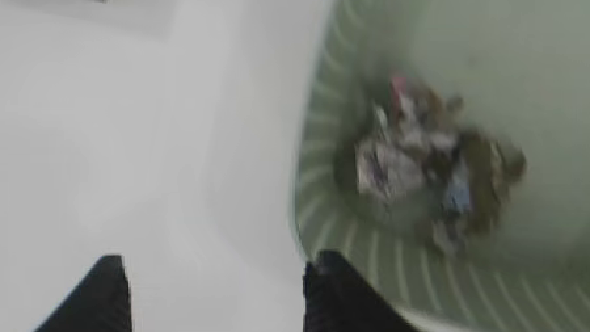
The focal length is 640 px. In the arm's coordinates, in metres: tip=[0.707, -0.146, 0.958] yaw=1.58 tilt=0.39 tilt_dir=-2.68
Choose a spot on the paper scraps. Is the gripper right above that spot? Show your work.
Paper scraps: at (426, 168)
Spot straight below the gripper: (272, 164)
Offset right in the image ≈ 0.063 m
Offset up in the image ≈ 0.000 m
Image right, in the arm's axes = (cos(yaw), sin(yaw)) = (cos(1.58), sin(1.58)) = (-0.009, 1.000)
Image up, in the arm's axes = (-sin(yaw), cos(yaw)) = (-1.000, -0.009)
Move = offset right × image right + offset up × image up = 0.063 × (-0.009, 1.000) + 0.000 × (-1.000, -0.009) = (-0.001, 0.063) m
New position = tip + move = (0.707, -0.146) + (-0.001, 0.063) = (0.706, -0.083) m
Distance to move = √((-0.001)² + 0.063²) = 0.063 m
Lined up (within 0.02 m)? 0.063 ≥ 0.02, so no
